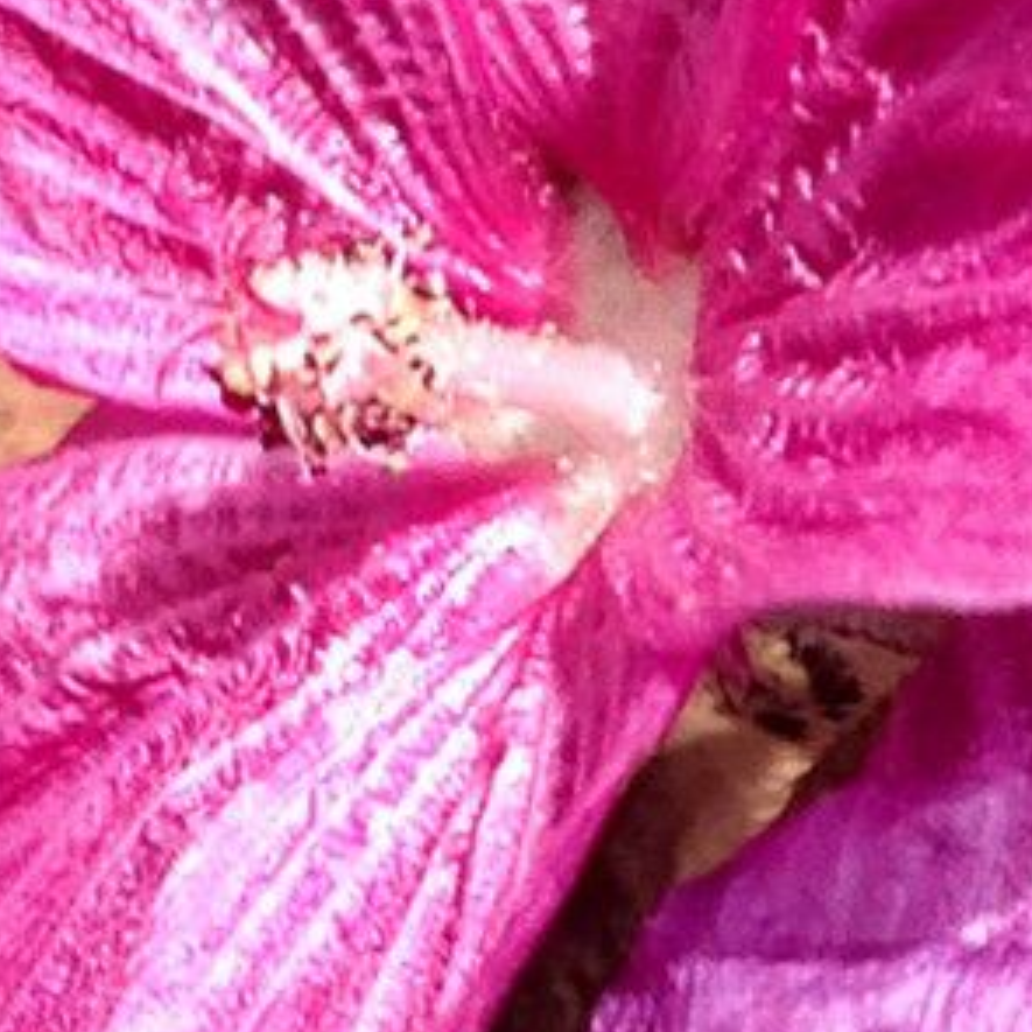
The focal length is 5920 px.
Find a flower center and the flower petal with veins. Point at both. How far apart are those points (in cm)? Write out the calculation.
Flower center: at (460, 365), depth ~ 24.8 cm
Flower petal with veins: at (148, 953), depth ~ 24.0 cm
Difference across the image ~ 2.7 cm
Depth difference = 24.8 - 24.0 = 0.8 cm
Straight-line distance = sqrt(difference across the image**2 + depth difference**2) = sqrt(2.7**2 + 0.8**2) = 2.8 cm
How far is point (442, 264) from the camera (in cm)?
25.4
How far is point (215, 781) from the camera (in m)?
0.25
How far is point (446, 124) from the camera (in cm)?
25.2
